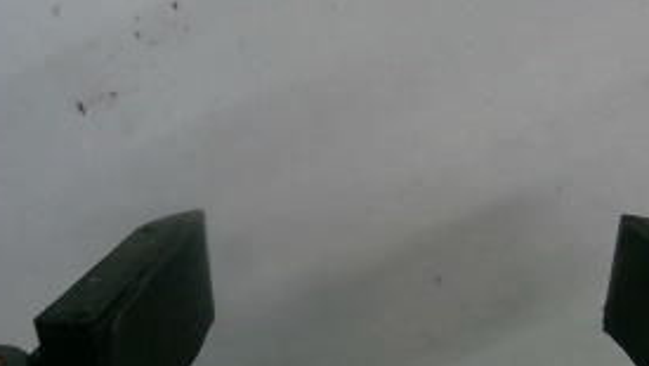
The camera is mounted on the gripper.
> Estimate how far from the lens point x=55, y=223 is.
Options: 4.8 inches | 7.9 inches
4.8 inches
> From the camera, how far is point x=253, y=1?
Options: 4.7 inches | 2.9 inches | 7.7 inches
4.7 inches
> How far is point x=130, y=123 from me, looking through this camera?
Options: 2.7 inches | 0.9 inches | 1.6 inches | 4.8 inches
4.8 inches
